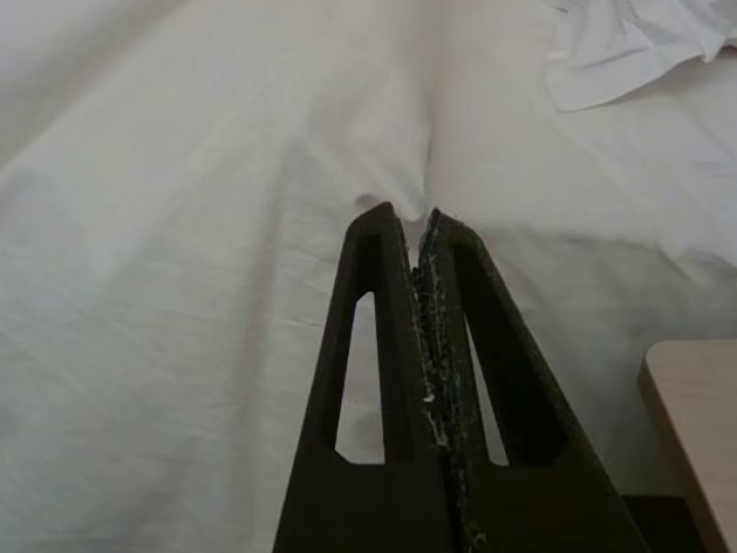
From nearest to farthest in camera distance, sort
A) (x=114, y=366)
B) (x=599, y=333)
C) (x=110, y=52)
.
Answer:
(x=114, y=366) < (x=110, y=52) < (x=599, y=333)

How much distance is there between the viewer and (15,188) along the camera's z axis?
0.360 m

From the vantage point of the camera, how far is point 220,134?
0.364 metres

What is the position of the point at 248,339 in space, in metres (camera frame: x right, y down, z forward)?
(-0.056, 0.029, 0.350)

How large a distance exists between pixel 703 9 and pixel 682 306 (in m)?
0.191

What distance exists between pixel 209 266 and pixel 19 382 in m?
0.105

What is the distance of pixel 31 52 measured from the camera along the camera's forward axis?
1.247ft

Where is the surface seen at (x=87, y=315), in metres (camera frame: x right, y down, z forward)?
(-0.130, 0.018, 0.349)

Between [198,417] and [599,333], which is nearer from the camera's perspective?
[198,417]

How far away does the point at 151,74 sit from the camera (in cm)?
38.4

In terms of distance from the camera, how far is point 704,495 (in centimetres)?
33.8

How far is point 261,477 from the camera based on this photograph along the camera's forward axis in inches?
14.01

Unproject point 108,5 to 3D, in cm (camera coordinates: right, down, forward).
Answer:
(-13.9, -14.5, 40.1)

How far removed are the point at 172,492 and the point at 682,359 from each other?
26.9cm

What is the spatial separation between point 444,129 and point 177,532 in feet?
0.886

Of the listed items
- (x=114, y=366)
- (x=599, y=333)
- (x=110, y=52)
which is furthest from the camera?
(x=599, y=333)

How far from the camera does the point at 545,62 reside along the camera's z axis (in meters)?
0.524

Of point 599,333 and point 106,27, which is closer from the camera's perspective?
point 106,27

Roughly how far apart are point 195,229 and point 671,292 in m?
0.268

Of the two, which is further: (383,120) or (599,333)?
(599,333)

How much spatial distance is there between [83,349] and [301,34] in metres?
0.194

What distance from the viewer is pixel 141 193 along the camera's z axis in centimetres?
35.7

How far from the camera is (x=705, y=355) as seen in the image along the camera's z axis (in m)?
0.407
